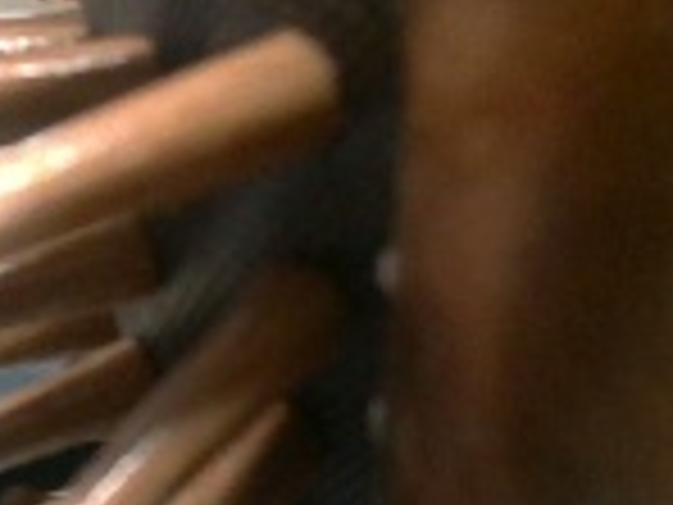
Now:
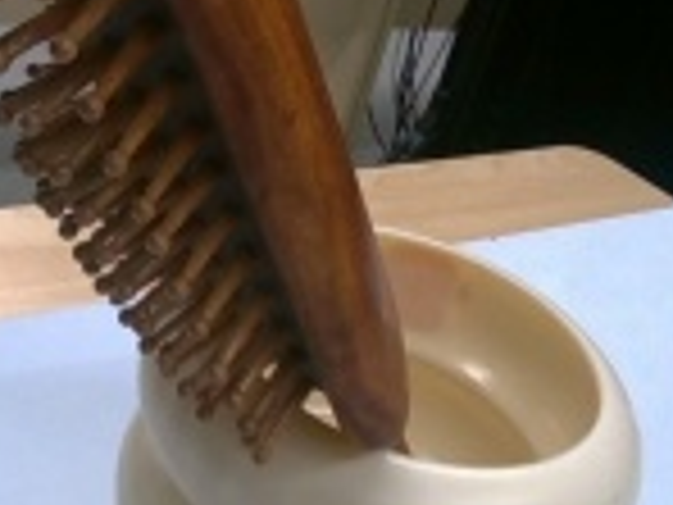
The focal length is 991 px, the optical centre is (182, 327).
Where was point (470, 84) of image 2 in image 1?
hidden
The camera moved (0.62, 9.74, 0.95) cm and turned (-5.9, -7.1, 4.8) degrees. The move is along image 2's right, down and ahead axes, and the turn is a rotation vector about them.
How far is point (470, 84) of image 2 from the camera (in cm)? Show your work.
Same point in image 1: hidden, so can't triangulate
Depth by eye: about 142.7 cm
